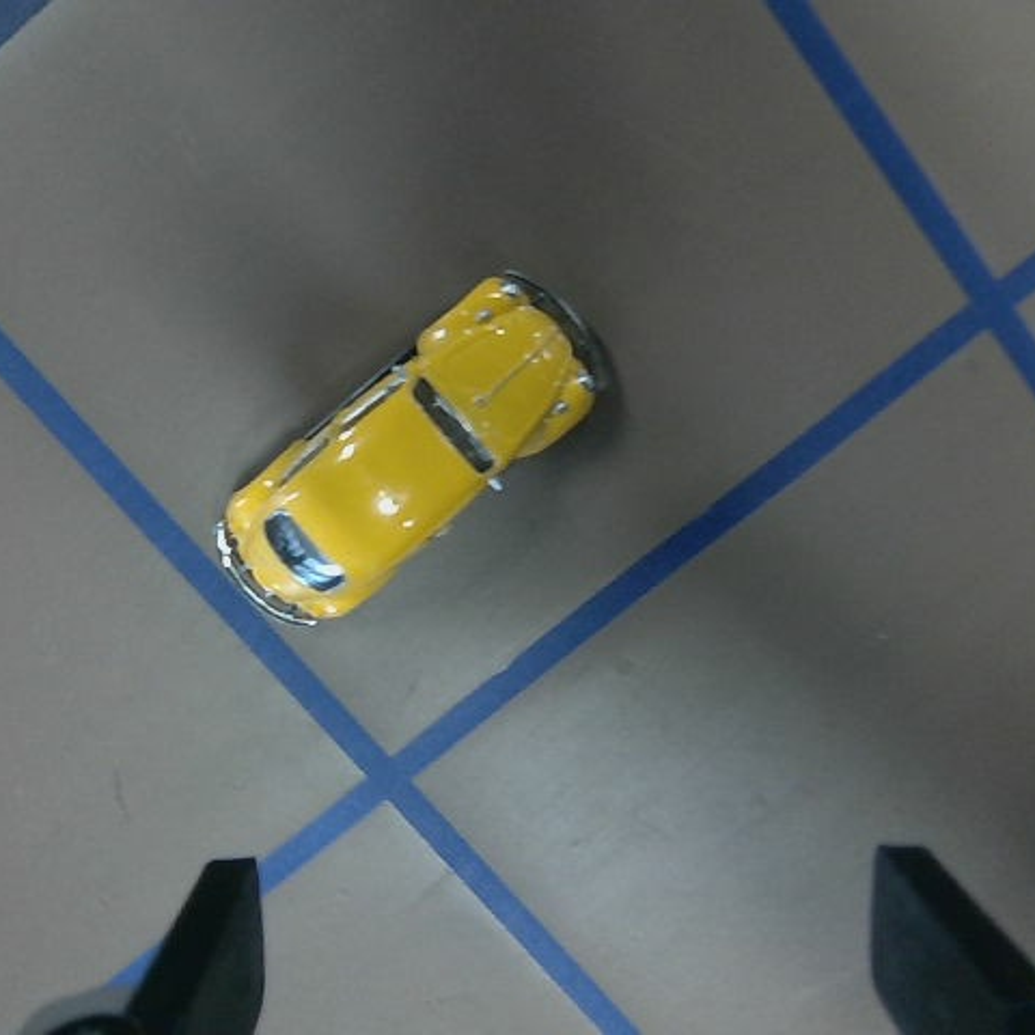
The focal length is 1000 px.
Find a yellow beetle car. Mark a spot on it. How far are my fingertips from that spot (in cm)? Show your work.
Where the fingertips would meet: at (557, 879), depth: about 16.0 cm
Yellow beetle car: at (505, 371), depth: about 27.3 cm
Ahead = object depth - fingertip depth = 27.3 - 16.0 = 11.3 cm
Right of the fingertips: about -0.5 cm
Down from the fingertips: about -9.8 cm
Straight-line distance = sqrt(ahead^2 + right^2 + down^2) = sqrt(11.3^2 + (-0.5)^2 + (-9.8)^2) = 15.0 cm
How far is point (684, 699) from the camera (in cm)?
32.4
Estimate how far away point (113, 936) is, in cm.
33.1
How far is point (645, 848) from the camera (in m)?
0.334
